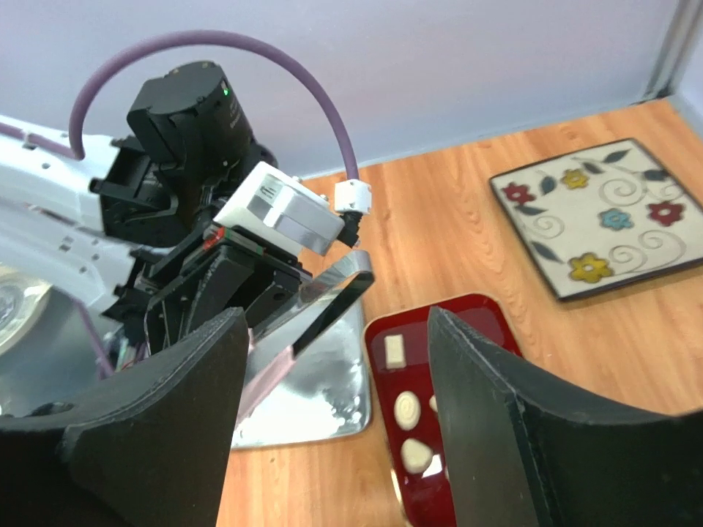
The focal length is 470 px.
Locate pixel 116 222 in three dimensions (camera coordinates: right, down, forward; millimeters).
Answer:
(-183, -32, 361)

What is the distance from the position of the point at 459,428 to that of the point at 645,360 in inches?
19.30

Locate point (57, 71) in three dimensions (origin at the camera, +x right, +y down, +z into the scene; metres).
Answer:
(-0.402, -0.263, 0.627)

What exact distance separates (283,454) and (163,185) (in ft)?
1.052

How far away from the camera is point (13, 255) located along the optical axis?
1.404 ft

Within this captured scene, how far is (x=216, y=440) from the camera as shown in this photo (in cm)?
11.1

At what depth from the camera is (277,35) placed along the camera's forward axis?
2.058 ft

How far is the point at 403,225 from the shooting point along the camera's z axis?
26.15 inches

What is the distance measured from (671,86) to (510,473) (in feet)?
2.837

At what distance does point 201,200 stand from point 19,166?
0.439 ft

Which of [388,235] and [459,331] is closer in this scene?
[459,331]

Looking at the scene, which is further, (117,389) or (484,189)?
(484,189)

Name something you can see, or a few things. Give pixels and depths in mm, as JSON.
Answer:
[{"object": "tray", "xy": [403, 317], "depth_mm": 570}]

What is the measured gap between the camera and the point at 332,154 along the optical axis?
78.9 centimetres

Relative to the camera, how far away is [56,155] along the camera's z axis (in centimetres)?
34.9

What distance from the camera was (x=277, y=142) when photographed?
0.760 m

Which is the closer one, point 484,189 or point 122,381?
point 122,381

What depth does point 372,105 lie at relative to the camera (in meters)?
0.727
